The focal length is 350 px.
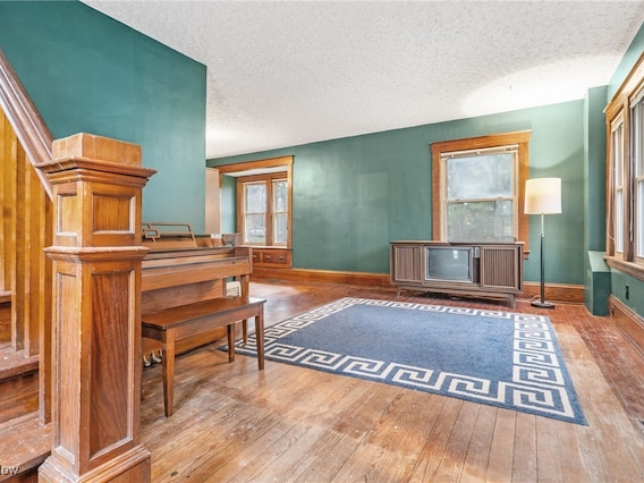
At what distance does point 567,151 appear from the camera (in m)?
4.59

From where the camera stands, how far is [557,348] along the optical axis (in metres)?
2.80

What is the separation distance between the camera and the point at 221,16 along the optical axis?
2713 millimetres

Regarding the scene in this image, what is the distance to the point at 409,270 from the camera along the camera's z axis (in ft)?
16.3

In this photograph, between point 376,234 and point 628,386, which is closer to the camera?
point 628,386

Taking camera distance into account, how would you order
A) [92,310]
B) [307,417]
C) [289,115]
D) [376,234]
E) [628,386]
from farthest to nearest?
[376,234] > [289,115] > [628,386] > [307,417] > [92,310]

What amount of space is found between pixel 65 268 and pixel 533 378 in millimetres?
2551

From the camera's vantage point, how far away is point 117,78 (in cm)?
280

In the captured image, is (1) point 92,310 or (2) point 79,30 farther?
(2) point 79,30

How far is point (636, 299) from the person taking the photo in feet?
9.58

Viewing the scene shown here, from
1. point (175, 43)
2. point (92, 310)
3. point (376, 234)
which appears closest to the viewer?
point (92, 310)

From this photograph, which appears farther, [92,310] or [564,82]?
[564,82]

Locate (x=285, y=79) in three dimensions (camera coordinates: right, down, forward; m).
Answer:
(-0.42, -1.81, 3.88)

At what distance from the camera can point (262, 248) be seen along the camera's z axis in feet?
24.4

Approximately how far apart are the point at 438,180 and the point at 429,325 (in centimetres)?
276

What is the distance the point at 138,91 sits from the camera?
295 centimetres

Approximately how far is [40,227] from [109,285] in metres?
0.40

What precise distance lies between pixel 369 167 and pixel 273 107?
207cm

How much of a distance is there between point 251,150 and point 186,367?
5577 millimetres

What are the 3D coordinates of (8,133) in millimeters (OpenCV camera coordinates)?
(-1110, -383, 1212)

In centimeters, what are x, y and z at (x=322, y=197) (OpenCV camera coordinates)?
(1, -83, 661)

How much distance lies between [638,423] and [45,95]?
397 centimetres

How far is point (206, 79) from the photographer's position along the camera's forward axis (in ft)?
12.5
